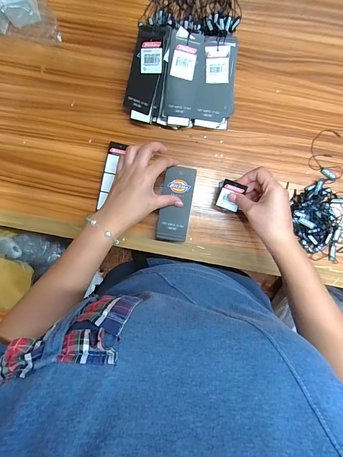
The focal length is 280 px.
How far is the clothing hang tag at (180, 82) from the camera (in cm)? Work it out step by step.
Edge pixels: (186, 30), (174, 125)
Real span ≈ 15.1 cm
Span in pixels = √((186 − 174)² + (125 − 30)²) = 96 px
Distance from the camera = focal length × real span / span in pixels = 280 × 15.1 / 96 = 44.0 cm
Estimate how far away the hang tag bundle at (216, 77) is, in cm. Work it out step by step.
Edge pixels: (218, 38), (212, 128)
Real span ≈ 14.5 cm
Span in pixels = √((218 − 212)² + (128 − 38)²) = 90 px
Distance from the camera = focal length × real span / span in pixels = 280 × 14.5 / 90 = 45.1 cm
